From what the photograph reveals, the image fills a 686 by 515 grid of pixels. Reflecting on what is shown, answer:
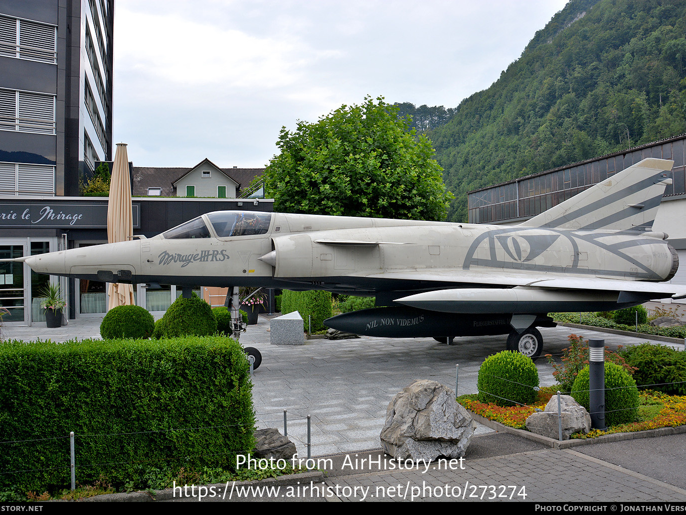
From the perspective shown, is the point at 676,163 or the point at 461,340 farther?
the point at 676,163

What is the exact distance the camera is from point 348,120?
16140 millimetres

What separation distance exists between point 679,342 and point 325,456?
1329cm

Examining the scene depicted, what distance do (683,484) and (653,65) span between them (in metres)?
89.3

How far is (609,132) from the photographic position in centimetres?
7301

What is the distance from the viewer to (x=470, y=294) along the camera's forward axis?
10.3 meters

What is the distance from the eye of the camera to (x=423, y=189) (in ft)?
51.9

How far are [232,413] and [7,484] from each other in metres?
2.19

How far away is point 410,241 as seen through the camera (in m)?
11.6

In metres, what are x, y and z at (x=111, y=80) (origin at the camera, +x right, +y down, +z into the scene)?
(-22.49, -17.15, 46.22)

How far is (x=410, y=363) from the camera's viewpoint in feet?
38.5

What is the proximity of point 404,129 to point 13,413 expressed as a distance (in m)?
14.9

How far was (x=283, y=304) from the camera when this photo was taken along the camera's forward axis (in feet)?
66.6

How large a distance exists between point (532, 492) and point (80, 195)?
24.0m

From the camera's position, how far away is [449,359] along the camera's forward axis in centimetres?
1237

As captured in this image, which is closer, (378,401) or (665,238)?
(378,401)

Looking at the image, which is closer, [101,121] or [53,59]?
[53,59]

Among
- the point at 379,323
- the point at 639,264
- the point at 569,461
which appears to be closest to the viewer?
the point at 569,461

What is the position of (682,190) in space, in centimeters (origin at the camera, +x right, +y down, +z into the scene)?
(2075, -406, 2857)

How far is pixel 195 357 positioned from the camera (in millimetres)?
5236

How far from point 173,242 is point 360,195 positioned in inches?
263

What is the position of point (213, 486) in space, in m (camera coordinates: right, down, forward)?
(-1.34, 2.37, 4.92)

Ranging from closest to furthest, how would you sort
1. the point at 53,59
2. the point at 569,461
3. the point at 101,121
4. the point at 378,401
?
1. the point at 569,461
2. the point at 378,401
3. the point at 53,59
4. the point at 101,121
